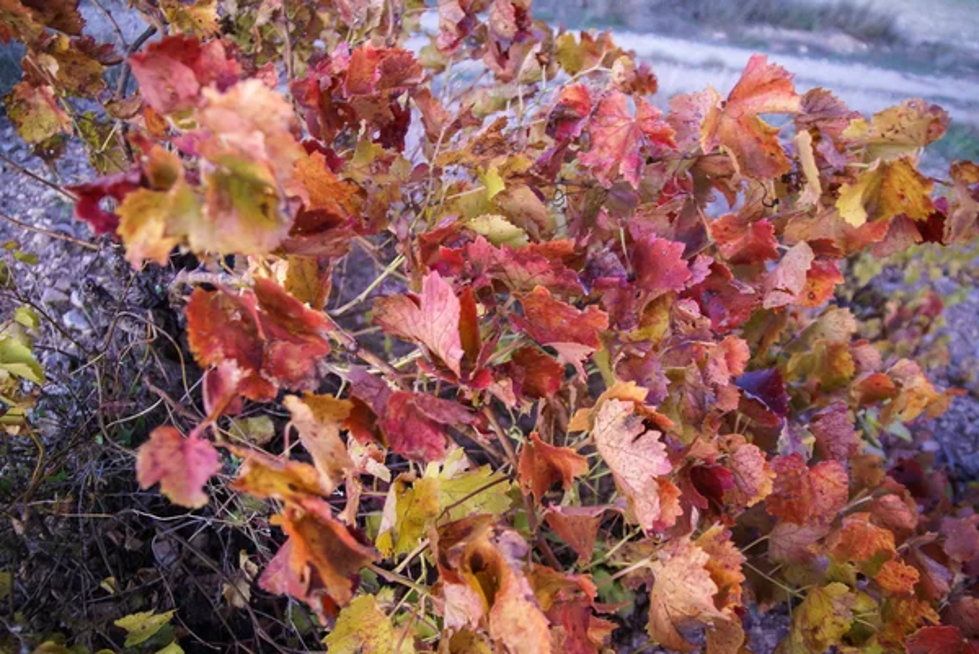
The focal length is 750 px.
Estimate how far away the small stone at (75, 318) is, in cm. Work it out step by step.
Opposite edges: (62, 320), (89, 320)
Physical size ≈ 4.7 cm
Apparent size = 89 - 62 = 27 px
Distance = focal length · physical size / apparent size = 750 · 4.7 / 27 = 130.6 cm
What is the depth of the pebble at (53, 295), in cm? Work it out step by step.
Opposite edges: (42, 293), (69, 300)
Physical size ≈ 4.8 cm
Apparent size = √((69 - 42)² + (300 - 293)²) = 28 px
Distance = focal length · physical size / apparent size = 750 · 4.8 / 28 = 128.6 cm
